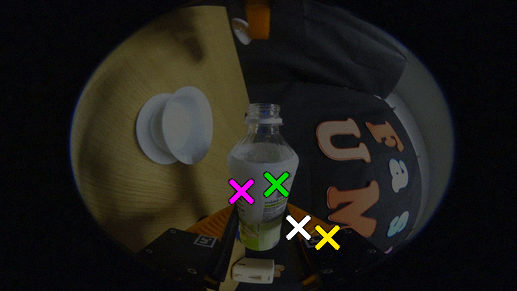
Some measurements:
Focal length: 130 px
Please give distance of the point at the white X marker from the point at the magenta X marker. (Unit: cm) Approx. 5.9 centimeters.
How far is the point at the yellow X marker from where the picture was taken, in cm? Approx. 5.9 centimeters.
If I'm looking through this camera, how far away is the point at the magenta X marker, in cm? Approx. 9.5 centimeters.
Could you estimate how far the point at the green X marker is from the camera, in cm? Approx. 8.7 centimeters.
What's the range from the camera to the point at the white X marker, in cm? Approx. 8.4 centimeters.
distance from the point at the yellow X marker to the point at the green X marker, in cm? Approx. 6.0 centimeters.
